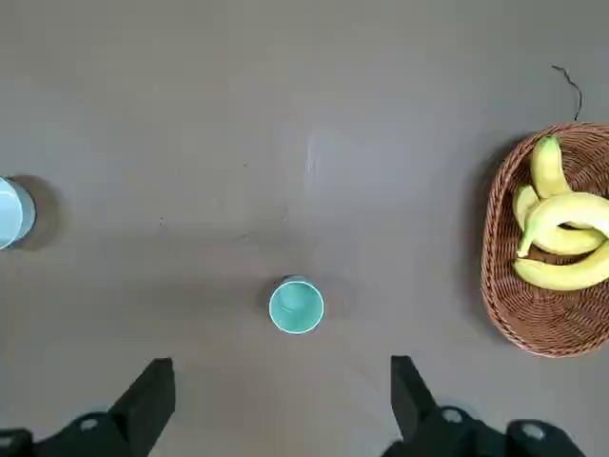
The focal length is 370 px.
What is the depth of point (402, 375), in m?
0.12
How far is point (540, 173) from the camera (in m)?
0.53
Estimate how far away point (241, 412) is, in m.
0.62
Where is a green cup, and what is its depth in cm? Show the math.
Location: (297, 302)
Edges: (279, 328), (314, 285)
Apparent size = √((314 − 279)² + (328 − 285)²) = 55 px
Actual size ≈ 8.2 cm
Distance from the camera = focal length × actual size / apparent size = 370 × 8.2 / 55 = 55.2 cm
